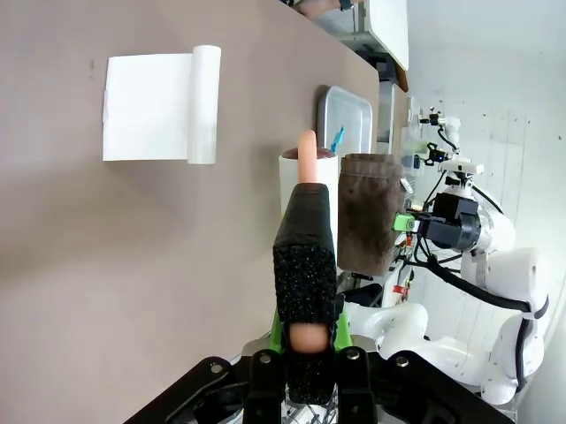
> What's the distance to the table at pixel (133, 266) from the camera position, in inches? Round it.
13 inches
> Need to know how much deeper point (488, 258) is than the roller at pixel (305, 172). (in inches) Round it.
13 inches
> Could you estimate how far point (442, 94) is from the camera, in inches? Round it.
119 inches
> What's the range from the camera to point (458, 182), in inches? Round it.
19 inches
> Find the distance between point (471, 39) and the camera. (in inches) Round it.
104 inches
